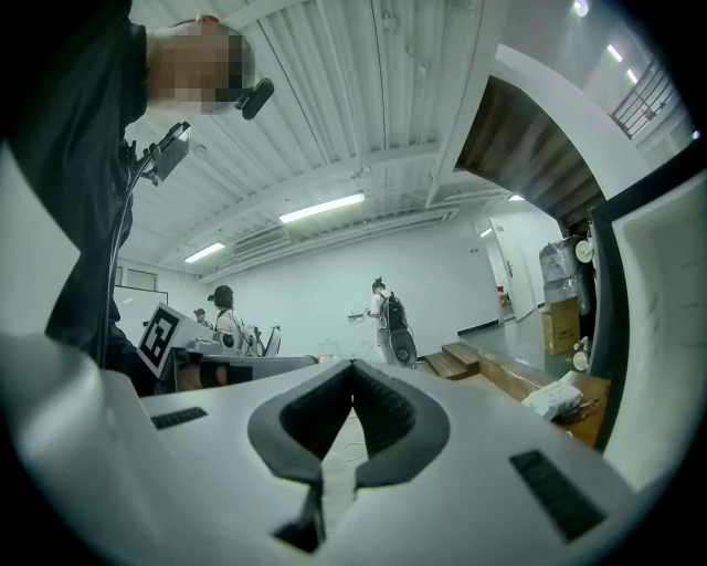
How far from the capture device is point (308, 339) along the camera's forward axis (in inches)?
129.35

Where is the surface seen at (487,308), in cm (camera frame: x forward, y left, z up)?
(270.0, -263.9, -51.4)

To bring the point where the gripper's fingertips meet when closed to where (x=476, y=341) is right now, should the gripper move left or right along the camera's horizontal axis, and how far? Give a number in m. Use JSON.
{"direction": "right", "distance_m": 2.033}

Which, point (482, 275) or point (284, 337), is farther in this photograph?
point (284, 337)

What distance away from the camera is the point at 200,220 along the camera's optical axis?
2104 millimetres

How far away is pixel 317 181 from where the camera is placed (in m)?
1.854

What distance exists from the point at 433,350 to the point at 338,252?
2671mm

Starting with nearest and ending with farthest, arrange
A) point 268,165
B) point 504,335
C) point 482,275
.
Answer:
point 268,165, point 504,335, point 482,275

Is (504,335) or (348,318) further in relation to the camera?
(348,318)

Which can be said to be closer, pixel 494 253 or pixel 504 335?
pixel 504 335

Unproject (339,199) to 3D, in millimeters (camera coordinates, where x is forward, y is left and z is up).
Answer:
(2008, 148, 1059)

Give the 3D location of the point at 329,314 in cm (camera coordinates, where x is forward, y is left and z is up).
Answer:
(327.7, 42.9, -63.8)

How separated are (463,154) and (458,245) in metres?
1.798

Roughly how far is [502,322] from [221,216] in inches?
208.25

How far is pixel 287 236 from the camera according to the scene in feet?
9.667

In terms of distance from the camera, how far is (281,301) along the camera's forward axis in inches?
138.59

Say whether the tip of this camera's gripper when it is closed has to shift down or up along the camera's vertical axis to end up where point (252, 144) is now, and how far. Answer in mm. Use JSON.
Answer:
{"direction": "up", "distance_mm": 1489}

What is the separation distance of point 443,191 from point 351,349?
327.5cm

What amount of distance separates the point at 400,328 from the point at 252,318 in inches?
133.12

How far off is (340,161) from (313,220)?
134.9cm

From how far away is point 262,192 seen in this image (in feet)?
6.442

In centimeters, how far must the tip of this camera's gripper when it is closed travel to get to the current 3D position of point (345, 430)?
189.0

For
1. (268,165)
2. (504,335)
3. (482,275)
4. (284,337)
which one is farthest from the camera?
(284,337)

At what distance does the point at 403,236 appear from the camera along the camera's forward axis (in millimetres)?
3225

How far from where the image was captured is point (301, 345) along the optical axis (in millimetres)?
3298

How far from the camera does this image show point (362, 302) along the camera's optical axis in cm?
318.5

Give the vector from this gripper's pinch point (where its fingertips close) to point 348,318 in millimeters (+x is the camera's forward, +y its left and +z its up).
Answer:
(3086, 47, -654)
